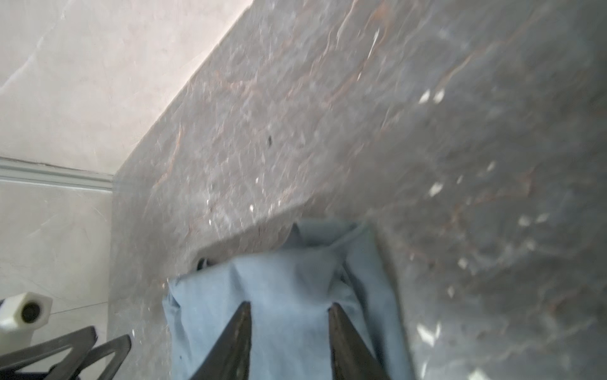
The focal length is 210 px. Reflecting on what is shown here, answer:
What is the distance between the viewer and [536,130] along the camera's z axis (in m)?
0.101

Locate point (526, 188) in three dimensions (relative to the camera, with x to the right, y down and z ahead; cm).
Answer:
(11.2, -0.1, 10.1)

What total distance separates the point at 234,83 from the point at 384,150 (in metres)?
0.195

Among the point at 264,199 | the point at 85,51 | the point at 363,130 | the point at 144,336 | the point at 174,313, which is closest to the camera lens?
the point at 363,130

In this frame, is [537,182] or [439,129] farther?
[439,129]

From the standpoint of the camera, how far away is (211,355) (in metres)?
0.065

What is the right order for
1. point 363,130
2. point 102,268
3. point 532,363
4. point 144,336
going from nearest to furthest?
1. point 532,363
2. point 363,130
3. point 144,336
4. point 102,268

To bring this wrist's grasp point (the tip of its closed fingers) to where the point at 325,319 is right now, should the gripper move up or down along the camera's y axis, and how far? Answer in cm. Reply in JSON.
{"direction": "down", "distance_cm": 2.8}

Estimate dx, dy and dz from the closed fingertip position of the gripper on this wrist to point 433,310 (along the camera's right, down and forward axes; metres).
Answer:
(0.079, 0.011, 0.022)

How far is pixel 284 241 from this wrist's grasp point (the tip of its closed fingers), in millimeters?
90

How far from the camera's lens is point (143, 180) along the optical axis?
39.5 centimetres

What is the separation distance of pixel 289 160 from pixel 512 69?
145 millimetres

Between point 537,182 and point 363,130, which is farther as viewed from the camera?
point 363,130

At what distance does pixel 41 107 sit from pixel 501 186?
0.567m

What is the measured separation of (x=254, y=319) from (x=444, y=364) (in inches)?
4.77

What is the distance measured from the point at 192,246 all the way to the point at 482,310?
0.276 m

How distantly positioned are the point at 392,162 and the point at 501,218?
5.9 centimetres

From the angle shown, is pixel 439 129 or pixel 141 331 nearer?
pixel 439 129

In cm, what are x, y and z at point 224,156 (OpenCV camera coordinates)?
(-7.8, -3.7, 25.0)

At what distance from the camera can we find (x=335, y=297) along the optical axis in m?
0.130

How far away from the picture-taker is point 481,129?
11.3 centimetres

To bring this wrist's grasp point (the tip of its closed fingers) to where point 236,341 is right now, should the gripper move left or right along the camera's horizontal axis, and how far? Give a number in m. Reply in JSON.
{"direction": "left", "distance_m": 0.017}

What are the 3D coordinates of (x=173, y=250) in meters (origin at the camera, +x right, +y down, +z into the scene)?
(-0.165, 0.079, 0.300)

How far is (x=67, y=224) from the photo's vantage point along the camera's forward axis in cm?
49.6

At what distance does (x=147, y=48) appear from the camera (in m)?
0.283

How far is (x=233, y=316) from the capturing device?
8.3 cm

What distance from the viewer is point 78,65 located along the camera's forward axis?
0.288 metres
